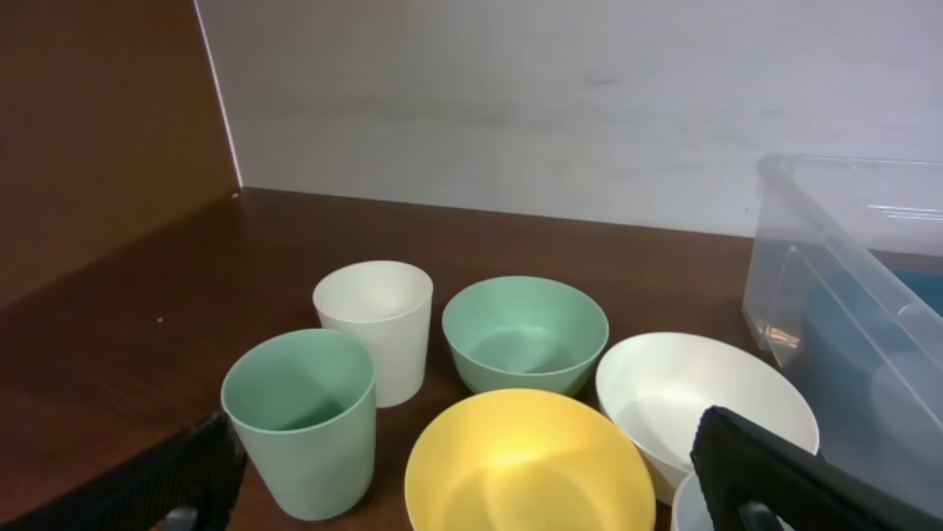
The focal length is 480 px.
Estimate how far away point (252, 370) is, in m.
0.26
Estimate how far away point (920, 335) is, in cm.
20.0
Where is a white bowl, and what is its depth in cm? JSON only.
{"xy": [669, 375], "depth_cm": 34.2}
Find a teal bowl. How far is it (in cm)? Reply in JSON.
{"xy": [525, 325], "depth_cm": 40.9}
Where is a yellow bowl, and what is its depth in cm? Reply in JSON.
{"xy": [522, 465], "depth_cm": 28.7}
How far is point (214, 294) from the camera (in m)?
0.47
